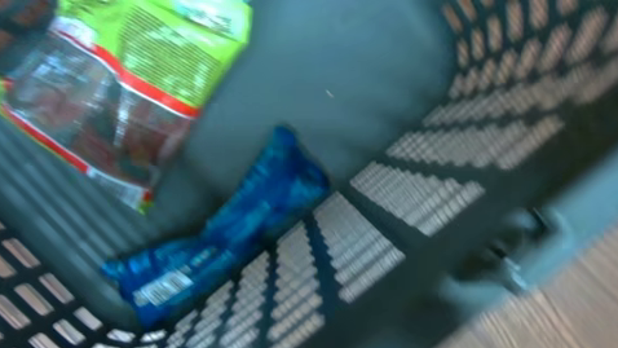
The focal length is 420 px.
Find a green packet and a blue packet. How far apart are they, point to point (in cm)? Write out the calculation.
Green packet: at (104, 95), depth: about 27.9 cm
Blue packet: at (179, 271), depth: about 30.7 cm
Offset in the image plane: about 12.7 cm
Depth offset = 30.7 - 27.9 = 2.8 cm
Total distance = sqrt(offset in the image plane^2 + depth offset^2) = sqrt(12.7^2 + 2.8^2) = 13.0 cm
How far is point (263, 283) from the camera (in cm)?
25.1
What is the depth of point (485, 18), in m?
0.275
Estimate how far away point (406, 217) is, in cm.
17.2
